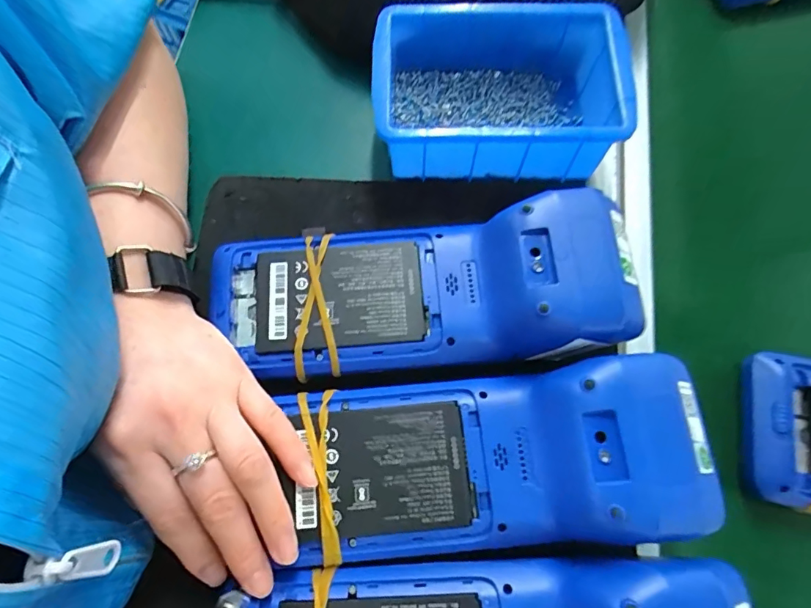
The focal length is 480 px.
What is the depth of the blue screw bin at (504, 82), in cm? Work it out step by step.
Endpoints: (371, 93), (636, 93)
Actual span ≈ 16.5 cm
Span in the image = 636 - 371 = 265 px
Distance from the camera = focal length × actual span / span in the image = 480 × 16.5 / 265 = 29.9 cm
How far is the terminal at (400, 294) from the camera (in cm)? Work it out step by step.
Endpoints: (212, 322), (629, 250)
Actual span ≈ 22.6 cm
Span in the image = √((629 - 212)² + (322 - 250)²) = 423 px
Distance from the camera = focal length × actual span / span in the image = 480 × 22.6 / 423 = 25.6 cm
